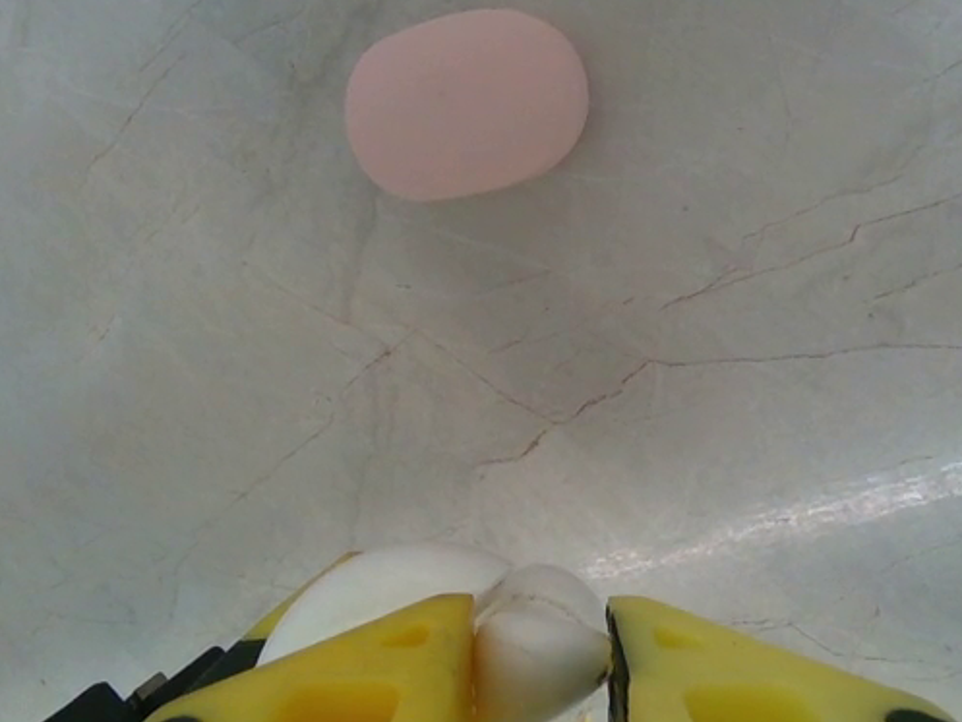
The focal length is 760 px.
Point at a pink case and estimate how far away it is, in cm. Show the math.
Position in the image: (467, 101)
Edges: (347, 133), (585, 74)
Size in the image = √((585 − 347)² + (133 − 74)²) = 245 px
Actual size ≈ 6.1 cm
Depth = focal length × actual size ÷ size in the image = 760 × 6.1 ÷ 245 = 18.9 cm
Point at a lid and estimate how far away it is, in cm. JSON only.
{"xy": [384, 583], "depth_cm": 10.7}
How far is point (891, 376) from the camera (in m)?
0.183
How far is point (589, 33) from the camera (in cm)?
18.4
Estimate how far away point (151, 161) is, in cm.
25.0
